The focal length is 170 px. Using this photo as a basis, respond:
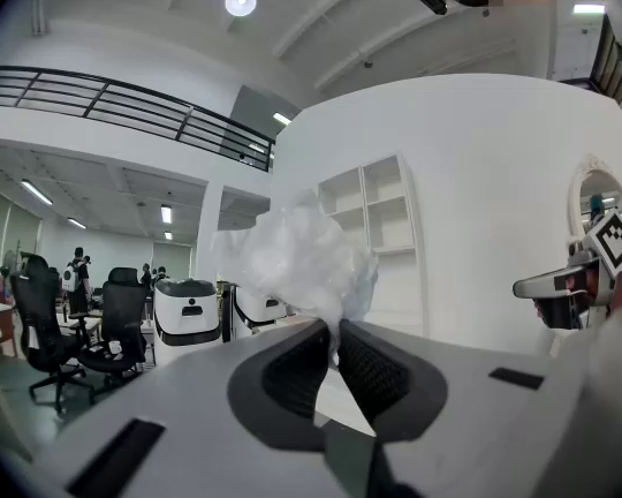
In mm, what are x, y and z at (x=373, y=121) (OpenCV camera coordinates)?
(589, -1236, 1365)

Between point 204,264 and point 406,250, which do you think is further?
point 204,264

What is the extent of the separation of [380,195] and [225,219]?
3.94m

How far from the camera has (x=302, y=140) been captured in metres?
2.21

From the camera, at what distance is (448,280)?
900 mm

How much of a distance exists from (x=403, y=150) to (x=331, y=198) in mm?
746

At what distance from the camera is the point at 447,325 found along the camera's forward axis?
0.87 m

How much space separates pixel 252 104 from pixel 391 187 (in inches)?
166.25

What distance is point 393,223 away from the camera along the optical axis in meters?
1.18

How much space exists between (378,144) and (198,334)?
7.299ft

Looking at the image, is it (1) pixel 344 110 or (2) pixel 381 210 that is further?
(1) pixel 344 110

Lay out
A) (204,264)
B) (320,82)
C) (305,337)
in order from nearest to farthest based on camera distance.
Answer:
(305,337) → (204,264) → (320,82)

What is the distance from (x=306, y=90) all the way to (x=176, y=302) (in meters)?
5.17

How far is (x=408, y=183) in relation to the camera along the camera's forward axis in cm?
92.7

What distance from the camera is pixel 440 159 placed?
946 mm

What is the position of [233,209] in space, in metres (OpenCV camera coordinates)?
(-1.666, -0.826, 3.520)

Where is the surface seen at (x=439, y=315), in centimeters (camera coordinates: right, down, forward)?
(81.4, 44.5, 91.8)

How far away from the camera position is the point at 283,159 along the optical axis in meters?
2.52

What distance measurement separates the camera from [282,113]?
3.69 m

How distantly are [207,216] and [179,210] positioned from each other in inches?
71.78

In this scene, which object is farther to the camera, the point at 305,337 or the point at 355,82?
the point at 355,82

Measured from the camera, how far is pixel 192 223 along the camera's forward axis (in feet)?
12.85

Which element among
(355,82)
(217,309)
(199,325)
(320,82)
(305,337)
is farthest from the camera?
(320,82)
